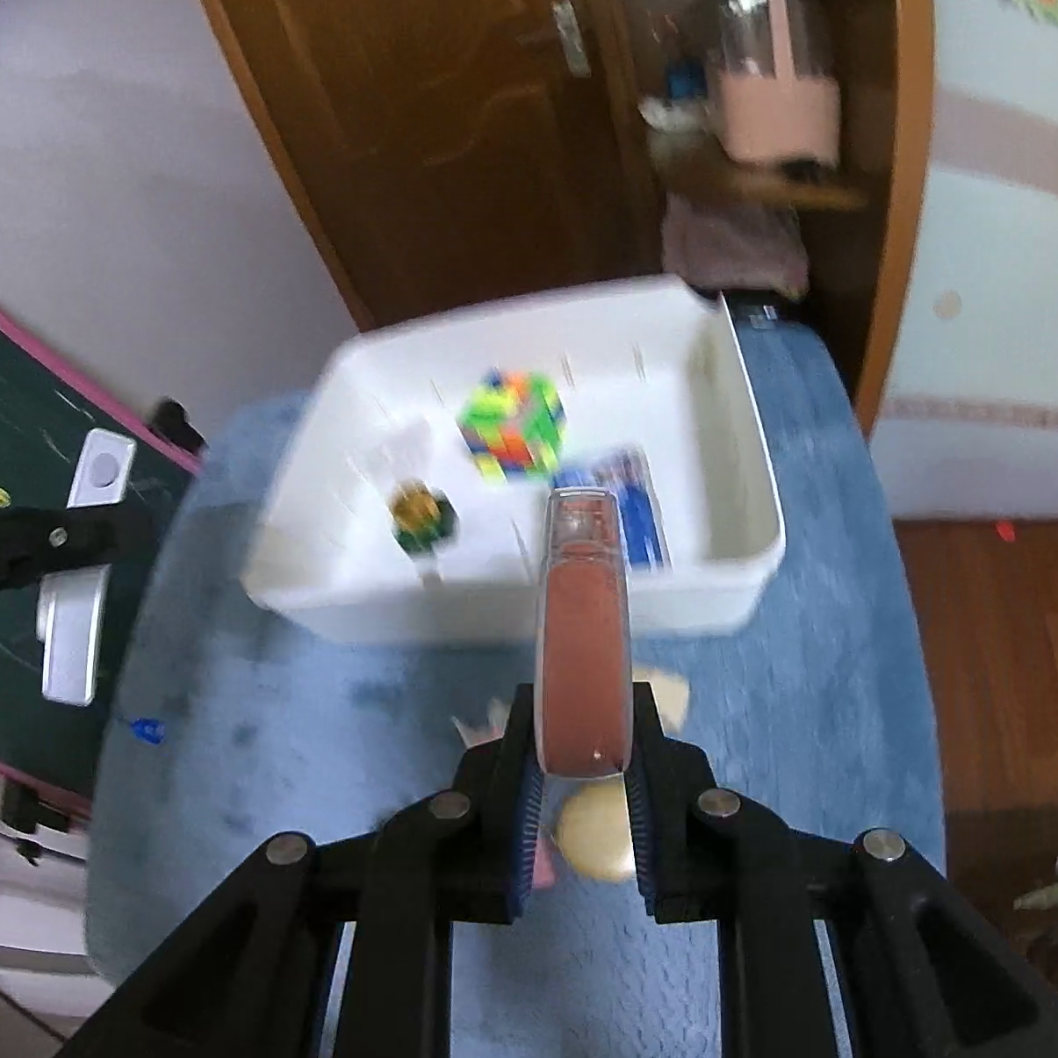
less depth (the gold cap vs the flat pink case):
The flat pink case
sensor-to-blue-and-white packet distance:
28.4 centimeters
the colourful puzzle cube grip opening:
7.8 centimeters
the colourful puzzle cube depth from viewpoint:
35.0 centimeters
